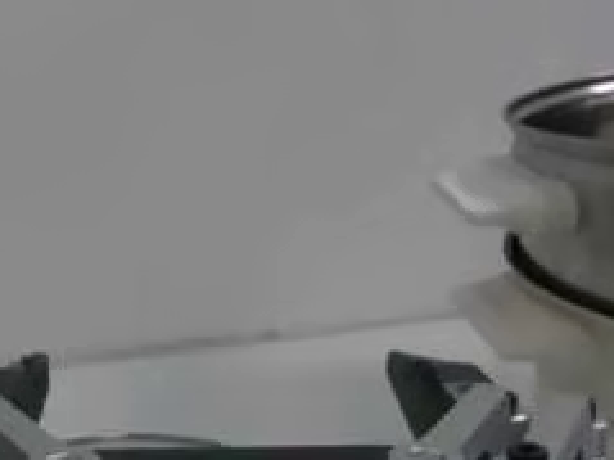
**Find the distance between point (60, 196) and the camera.**
69.2cm

**Let me know the depth of point (489, 26).**
71.2cm

**Please tell me the depth of point (83, 176) as seen from the camera.**
69.1cm

**Estimate how far from the lens point (283, 68) is.**
69.4cm

**From this vantage point, how far off is point (319, 368)?**
68.7cm

**How far are point (60, 196) and point (178, 391) from each other?**
19.0cm

**How far off is point (178, 391) from whoever took this picture?**
65.6cm

**Find the distance between point (337, 111) and the camera.**
71.1cm

